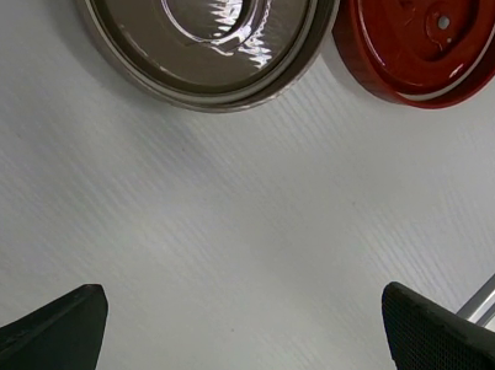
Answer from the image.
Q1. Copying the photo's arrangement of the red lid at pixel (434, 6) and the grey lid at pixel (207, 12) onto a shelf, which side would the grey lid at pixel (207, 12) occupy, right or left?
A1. Left

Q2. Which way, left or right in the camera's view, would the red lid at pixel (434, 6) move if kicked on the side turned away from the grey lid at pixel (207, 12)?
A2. Left

